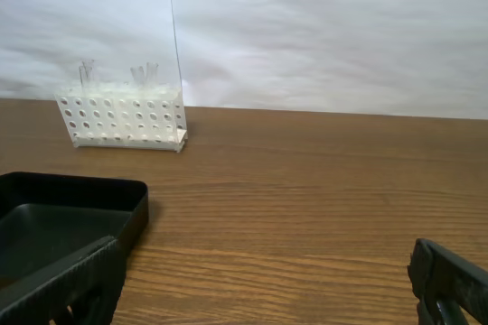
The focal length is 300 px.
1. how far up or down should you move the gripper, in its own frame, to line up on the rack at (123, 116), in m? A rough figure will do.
Move 0.07 m down.
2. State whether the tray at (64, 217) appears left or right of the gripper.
Left.
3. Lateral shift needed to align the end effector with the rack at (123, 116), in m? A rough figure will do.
Probably 0.22 m left.
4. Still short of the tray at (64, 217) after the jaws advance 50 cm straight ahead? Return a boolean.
False
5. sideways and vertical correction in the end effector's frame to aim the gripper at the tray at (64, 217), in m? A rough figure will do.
Move the gripper 0.24 m left and 0.14 m down.
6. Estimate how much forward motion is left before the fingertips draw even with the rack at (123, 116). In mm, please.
The rack at (123, 116) is 351 mm ahead.
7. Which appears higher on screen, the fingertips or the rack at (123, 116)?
In the 2D image, the rack at (123, 116) appears higher than the fingertips.
